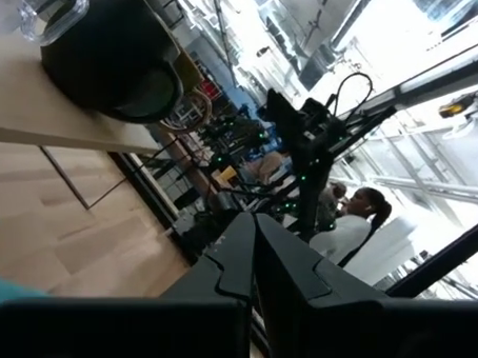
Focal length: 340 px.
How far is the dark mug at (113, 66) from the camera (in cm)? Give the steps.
Actual span: about 10.8 cm
Opposite edges: (76, 104), (159, 20)
Apparent span = sqrt((159 - 76)^2 + (104 - 20)^2) = 118 px
Distance = focal length * actual span / apparent span = 340 * 10.8 / 118 = 31.1 cm
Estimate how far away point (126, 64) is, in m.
0.301
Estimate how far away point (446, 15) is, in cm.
226.5
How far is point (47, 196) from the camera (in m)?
0.463
